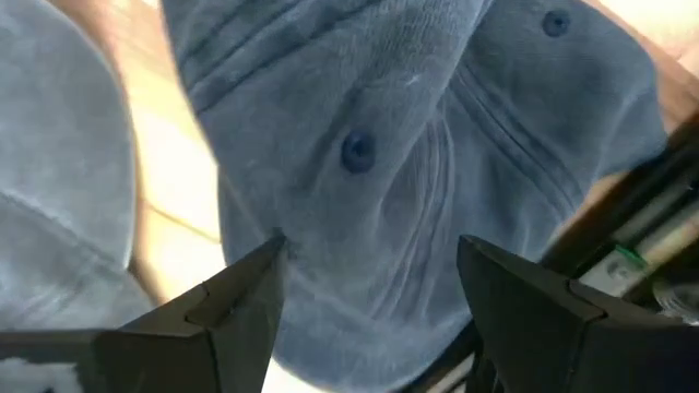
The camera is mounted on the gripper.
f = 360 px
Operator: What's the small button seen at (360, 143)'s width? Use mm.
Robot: Approximately 13 mm.
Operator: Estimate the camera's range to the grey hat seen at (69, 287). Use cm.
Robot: Maybe 16.7 cm.
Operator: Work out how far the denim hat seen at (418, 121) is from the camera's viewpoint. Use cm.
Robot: It's about 13.4 cm away.
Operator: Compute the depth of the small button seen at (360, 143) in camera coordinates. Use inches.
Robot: About 5.3 in.
